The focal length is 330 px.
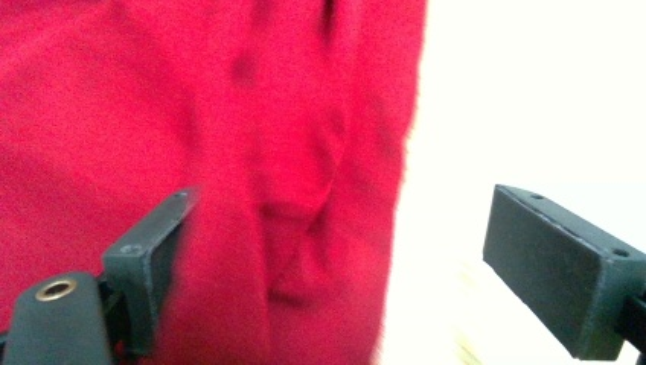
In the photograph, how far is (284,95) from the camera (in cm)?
12.3

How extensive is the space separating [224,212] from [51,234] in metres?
0.05

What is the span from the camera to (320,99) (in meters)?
0.12

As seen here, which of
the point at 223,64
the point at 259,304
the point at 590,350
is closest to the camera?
the point at 590,350

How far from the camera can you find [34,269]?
0.09 m

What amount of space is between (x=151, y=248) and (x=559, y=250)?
0.265ft

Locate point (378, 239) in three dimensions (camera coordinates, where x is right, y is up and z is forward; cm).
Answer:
(1.6, -1.7, 9.5)

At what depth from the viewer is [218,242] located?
8.8 cm

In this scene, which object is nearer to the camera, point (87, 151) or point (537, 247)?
point (537, 247)

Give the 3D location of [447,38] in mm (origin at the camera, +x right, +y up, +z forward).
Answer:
(61, 70, 161)

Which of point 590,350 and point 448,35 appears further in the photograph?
point 448,35

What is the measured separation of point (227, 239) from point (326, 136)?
4.8cm

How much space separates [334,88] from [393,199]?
5.1 cm

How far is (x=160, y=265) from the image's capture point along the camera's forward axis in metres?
0.06

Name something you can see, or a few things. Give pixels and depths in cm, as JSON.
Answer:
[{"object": "red cloth", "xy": [191, 114], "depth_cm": 11.2}]

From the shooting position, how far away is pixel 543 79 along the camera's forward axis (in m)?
0.15

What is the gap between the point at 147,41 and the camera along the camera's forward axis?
0.400 feet

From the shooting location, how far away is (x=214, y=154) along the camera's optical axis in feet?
0.33
